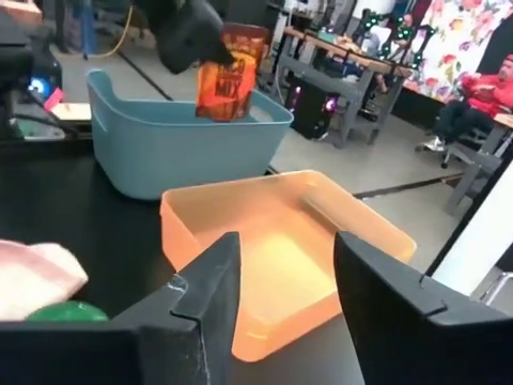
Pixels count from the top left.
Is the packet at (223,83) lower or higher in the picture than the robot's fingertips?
Higher.

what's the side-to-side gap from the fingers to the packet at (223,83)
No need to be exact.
2 inches to the left.

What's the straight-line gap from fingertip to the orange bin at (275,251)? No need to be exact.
~13 inches.

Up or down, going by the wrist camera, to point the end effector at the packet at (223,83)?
Up.

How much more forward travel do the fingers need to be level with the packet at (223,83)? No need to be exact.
~14 inches.

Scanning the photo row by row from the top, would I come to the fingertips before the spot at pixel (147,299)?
Yes.

